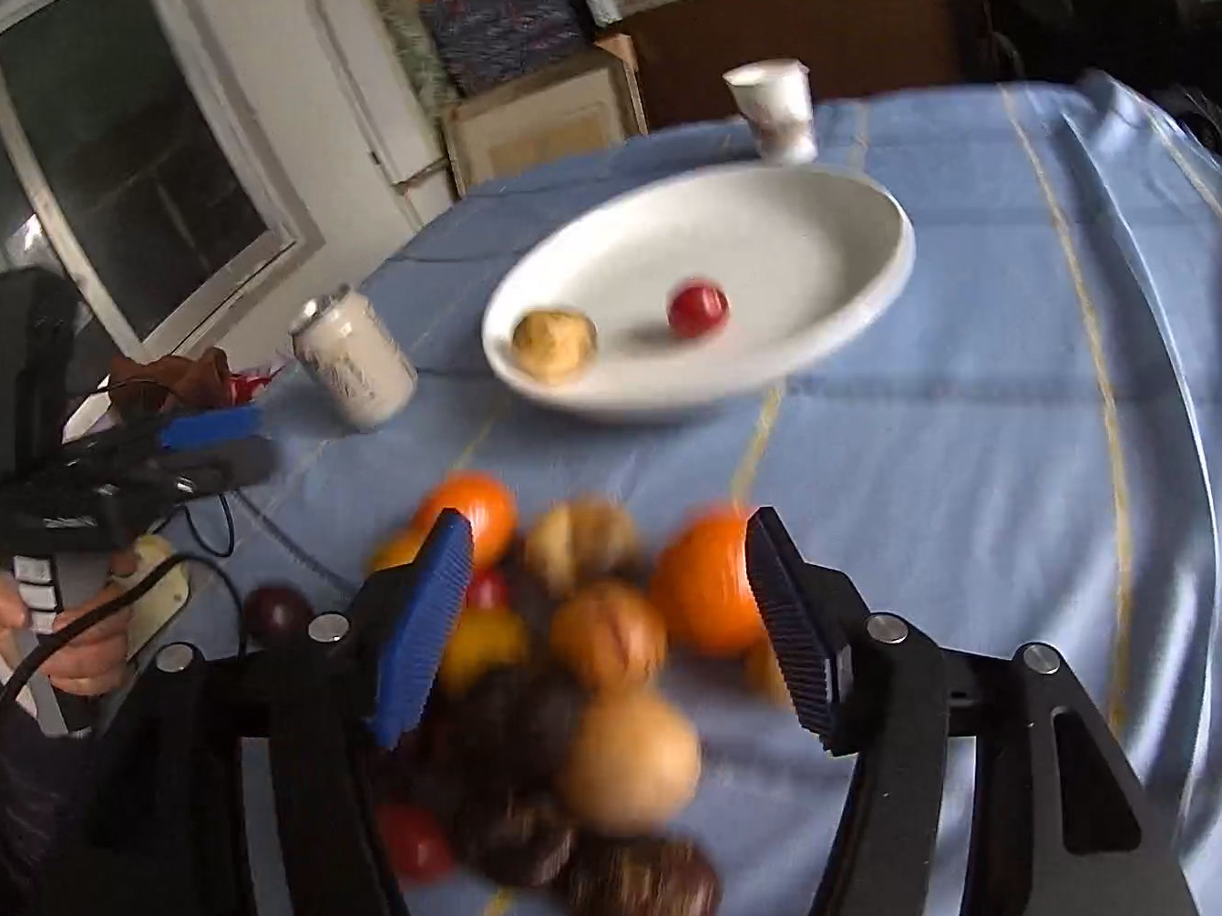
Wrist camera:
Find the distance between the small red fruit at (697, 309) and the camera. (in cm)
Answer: 27.9 cm
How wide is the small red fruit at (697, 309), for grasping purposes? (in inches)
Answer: 1.3 in
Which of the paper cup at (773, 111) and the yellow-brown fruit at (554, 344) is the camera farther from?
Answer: the paper cup
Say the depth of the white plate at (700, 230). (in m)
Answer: 0.399 m
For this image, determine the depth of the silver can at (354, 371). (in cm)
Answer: 34.3 cm
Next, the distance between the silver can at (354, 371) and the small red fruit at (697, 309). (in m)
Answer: 0.224 m
